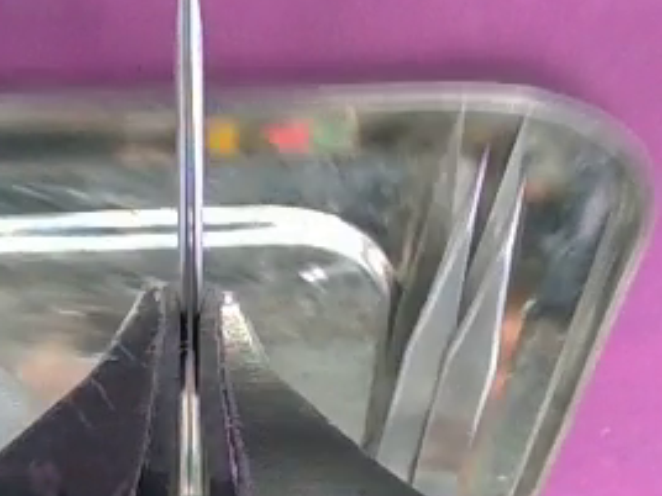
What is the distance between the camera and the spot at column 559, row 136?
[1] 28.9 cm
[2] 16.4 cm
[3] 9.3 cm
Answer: [2] 16.4 cm
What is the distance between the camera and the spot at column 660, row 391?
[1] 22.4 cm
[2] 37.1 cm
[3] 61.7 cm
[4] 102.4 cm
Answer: [1] 22.4 cm
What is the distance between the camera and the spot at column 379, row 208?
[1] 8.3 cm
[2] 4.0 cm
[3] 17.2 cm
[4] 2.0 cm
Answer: [3] 17.2 cm
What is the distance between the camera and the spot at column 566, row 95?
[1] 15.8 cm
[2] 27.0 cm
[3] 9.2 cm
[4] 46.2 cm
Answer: [1] 15.8 cm
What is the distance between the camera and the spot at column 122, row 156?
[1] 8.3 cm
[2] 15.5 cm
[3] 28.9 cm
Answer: [2] 15.5 cm
